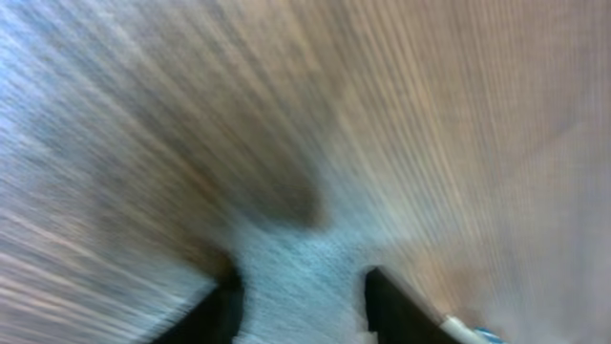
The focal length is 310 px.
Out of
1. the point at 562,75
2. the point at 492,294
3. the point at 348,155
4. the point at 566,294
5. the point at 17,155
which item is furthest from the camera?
the point at 566,294

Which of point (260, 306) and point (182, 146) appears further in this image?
point (260, 306)

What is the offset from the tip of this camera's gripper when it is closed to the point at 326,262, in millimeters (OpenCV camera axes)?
(8, -2, 14)

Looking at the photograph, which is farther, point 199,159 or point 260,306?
point 260,306

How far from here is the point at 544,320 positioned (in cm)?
22.7

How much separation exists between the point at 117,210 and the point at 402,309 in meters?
0.070

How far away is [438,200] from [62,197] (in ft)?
0.386

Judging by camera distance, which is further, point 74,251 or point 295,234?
point 295,234

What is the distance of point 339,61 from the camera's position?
81 millimetres

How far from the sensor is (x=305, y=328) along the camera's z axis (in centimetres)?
12.1

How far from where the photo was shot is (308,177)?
0.092 meters

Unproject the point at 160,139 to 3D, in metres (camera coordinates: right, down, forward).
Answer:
(-0.034, -0.008, 0.071)

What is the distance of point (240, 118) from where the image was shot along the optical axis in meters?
0.077

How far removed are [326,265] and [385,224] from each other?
26mm

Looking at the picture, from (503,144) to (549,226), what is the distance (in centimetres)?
8.1

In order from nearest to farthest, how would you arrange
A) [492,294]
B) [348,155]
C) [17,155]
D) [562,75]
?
[17,155] → [348,155] → [562,75] → [492,294]

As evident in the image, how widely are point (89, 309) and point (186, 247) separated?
0.030 meters

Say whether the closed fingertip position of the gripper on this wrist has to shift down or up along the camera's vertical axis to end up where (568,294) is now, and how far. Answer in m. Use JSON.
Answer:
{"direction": "down", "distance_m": 0.055}

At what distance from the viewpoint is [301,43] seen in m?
0.075

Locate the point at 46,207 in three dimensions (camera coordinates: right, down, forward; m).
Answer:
(-0.058, 0.008, 0.068)

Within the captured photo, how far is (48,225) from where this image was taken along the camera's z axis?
7.0 cm

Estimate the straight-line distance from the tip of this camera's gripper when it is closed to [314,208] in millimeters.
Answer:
23

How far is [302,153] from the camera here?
0.287ft

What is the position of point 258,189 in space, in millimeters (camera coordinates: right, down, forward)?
(-14, 5, 87)

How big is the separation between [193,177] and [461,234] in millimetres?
116

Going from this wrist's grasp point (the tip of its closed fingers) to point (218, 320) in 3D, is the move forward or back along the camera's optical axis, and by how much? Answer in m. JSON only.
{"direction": "back", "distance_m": 0.030}

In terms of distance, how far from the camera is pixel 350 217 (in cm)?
10.5
